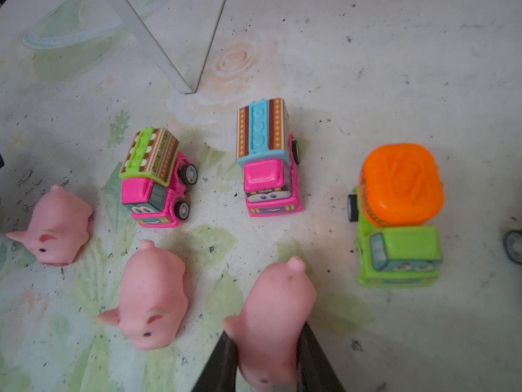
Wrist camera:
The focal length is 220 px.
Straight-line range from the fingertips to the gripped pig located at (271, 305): 0.019 meters.
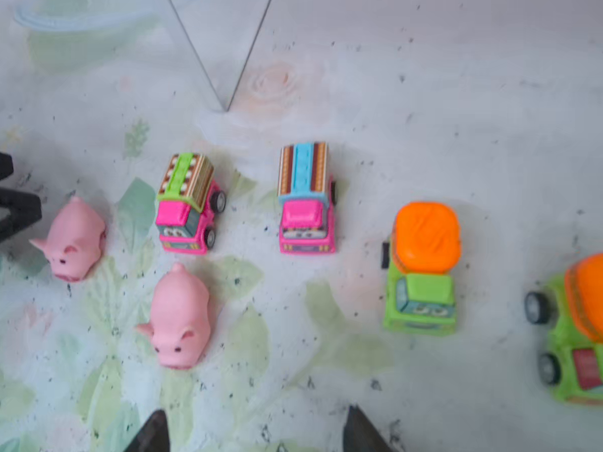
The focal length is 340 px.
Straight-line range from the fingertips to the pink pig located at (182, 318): 0.083 meters.
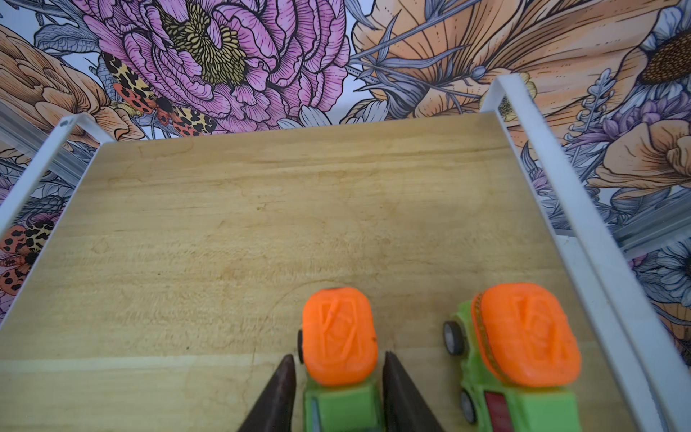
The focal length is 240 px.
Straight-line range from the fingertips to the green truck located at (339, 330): 0.023 meters.
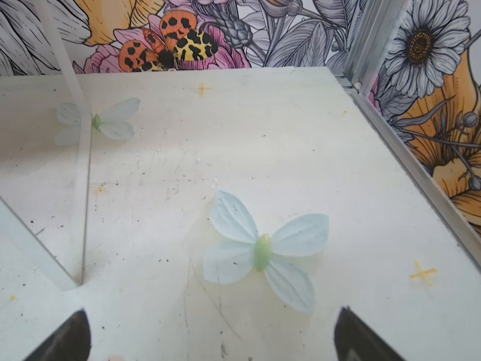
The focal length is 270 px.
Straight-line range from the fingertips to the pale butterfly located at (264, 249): 0.138 meters.
